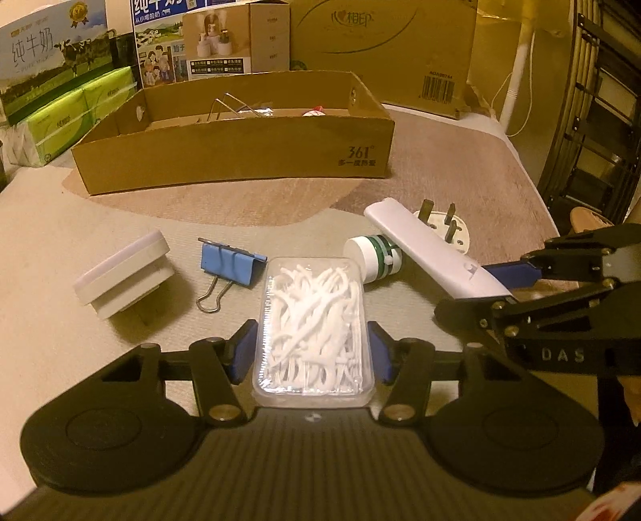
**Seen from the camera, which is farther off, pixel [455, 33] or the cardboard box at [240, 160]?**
pixel [455, 33]

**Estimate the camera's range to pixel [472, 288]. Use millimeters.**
160 mm

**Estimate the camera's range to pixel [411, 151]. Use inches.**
13.8 in

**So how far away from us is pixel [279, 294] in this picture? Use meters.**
0.154 m

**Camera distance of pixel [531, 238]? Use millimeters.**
243 mm

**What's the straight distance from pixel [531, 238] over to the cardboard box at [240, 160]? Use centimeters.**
30.0 cm

